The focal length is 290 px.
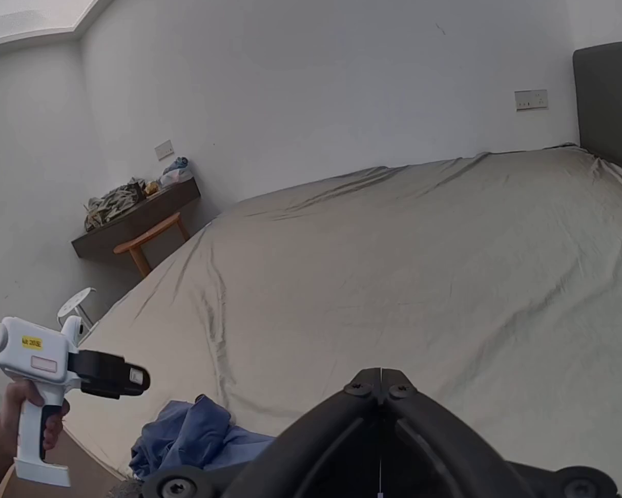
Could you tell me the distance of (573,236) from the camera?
0.462 metres

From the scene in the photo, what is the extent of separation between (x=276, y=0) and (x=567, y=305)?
1731mm

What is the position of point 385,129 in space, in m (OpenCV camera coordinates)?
(0.347, -0.597, 1.333)

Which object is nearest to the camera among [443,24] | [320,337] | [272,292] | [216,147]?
[320,337]

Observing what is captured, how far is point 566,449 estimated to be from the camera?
17.7 centimetres

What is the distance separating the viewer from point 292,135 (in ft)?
4.946

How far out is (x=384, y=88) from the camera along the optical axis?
123.6cm

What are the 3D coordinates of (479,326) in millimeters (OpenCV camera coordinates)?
(259, 125, 391)

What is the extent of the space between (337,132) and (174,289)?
1.058 metres

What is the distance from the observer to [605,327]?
26.4 cm

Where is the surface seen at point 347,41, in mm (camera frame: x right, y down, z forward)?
(123, -1002, 1175)

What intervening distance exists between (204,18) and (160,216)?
3.885ft

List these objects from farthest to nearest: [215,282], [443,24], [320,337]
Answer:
[443,24] → [215,282] → [320,337]

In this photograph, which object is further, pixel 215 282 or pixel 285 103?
pixel 285 103

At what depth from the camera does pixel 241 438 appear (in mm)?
360

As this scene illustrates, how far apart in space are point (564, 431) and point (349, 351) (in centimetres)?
33.8

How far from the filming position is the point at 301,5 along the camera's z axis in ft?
3.764

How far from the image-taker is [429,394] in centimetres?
32.9

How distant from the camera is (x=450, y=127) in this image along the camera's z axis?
1.214 m

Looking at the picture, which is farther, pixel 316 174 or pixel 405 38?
pixel 316 174

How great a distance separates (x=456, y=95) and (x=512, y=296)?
1.136 m

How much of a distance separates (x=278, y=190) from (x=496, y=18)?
1486 mm
